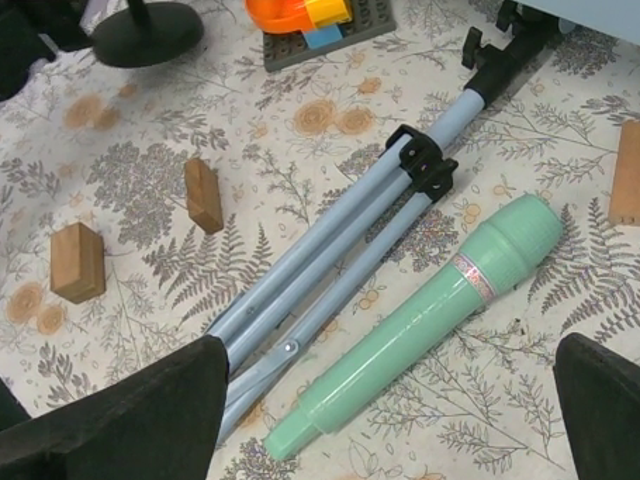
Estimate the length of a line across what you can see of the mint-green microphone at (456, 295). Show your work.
True size ≈ 23.0 cm
Endpoints: (285, 458), (549, 207)
Apparent size = √((549 − 285)² + (458 − 207)²) = 364 px
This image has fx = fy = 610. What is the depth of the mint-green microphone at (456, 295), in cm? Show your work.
Distance = focal length × true size / apparent size = 610 × 23.0 / 364 = 38.5 cm
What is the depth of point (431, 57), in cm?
52.4
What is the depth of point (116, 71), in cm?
65.0
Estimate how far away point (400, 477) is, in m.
0.37
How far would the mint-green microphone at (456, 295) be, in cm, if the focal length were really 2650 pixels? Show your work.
Distance = focal length × true size / apparent size = 2650 × 23.0 / 364 = 167.4 cm
